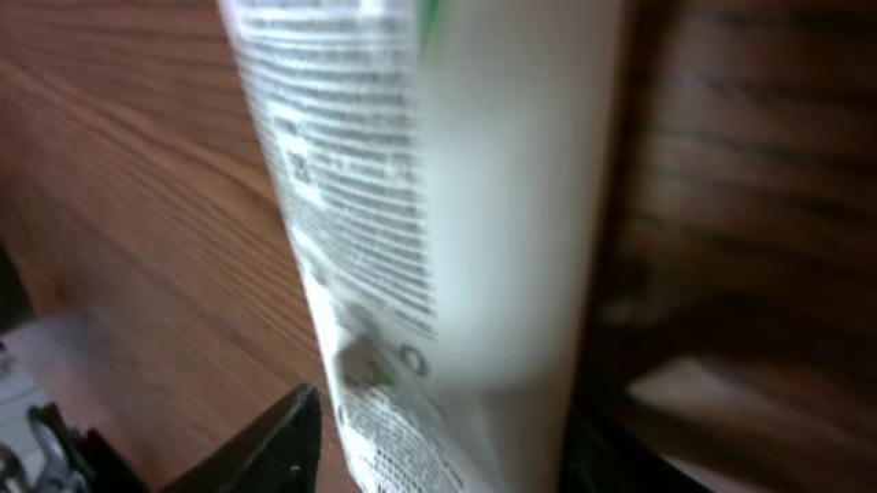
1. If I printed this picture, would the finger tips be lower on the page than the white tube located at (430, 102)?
yes
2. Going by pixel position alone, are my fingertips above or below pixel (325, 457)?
above
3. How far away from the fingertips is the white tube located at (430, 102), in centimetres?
6.3 centimeters
